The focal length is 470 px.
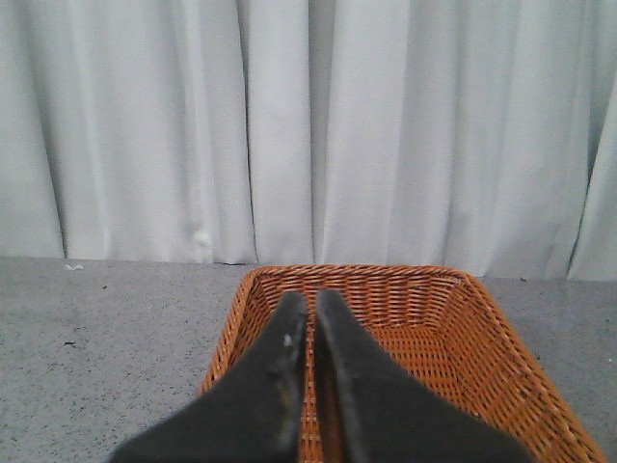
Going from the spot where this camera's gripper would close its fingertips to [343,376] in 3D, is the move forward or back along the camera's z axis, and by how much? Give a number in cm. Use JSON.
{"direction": "back", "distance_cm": 4.4}

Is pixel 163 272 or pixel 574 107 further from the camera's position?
pixel 163 272

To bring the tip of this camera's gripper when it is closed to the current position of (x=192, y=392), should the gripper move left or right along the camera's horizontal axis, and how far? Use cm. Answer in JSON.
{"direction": "left", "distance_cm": 10.4}

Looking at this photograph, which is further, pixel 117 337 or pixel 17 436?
pixel 117 337

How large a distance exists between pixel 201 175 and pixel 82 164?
17.9 cm

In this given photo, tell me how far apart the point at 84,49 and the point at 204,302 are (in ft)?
1.15

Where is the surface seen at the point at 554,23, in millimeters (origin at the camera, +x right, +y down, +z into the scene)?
(277, -213, 541)

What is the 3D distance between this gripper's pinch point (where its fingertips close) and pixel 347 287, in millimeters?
401

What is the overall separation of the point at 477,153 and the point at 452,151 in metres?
0.04

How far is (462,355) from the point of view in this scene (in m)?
0.43

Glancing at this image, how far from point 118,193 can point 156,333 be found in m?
0.24

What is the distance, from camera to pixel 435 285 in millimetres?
509

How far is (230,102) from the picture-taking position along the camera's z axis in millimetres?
604

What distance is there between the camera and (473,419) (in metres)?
0.06

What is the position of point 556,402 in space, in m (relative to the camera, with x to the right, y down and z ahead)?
(0.164, 0.126, 0.318)

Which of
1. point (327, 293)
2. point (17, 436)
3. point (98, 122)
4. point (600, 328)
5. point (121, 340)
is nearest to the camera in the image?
point (327, 293)

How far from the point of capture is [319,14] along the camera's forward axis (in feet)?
1.93

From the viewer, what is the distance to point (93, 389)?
16.98 inches

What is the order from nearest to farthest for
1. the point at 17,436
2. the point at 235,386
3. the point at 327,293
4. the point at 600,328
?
the point at 235,386, the point at 327,293, the point at 17,436, the point at 600,328

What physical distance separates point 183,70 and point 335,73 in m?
0.19

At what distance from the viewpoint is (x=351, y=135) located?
2.008 ft

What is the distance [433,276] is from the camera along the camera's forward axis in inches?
20.05

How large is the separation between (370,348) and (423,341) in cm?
42.4

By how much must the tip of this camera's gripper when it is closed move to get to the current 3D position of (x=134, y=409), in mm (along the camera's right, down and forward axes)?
(-148, 134, 291)

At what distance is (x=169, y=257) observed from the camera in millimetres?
696

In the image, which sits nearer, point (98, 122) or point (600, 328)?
point (600, 328)

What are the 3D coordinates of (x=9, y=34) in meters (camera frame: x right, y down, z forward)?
(-0.377, -0.224, 0.603)
